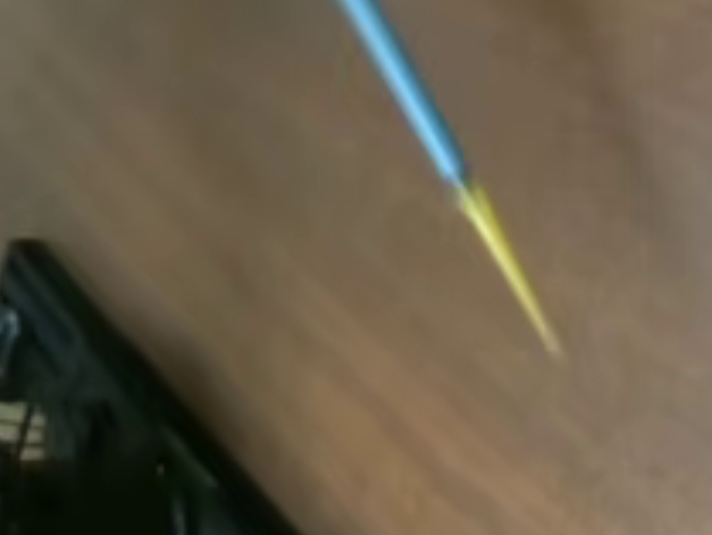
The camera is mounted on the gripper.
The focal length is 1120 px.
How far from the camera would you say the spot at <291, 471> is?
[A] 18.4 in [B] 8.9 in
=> [A]
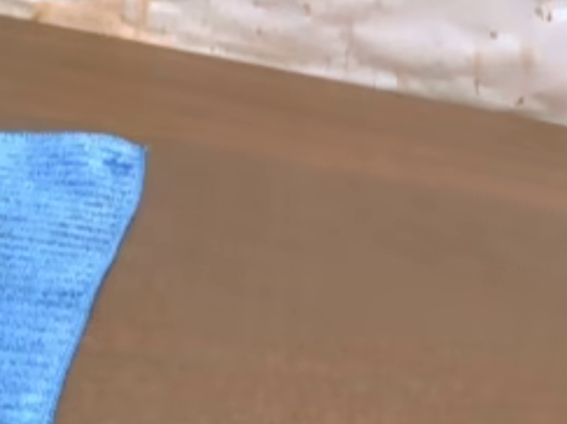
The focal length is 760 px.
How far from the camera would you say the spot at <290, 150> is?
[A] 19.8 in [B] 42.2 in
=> [A]
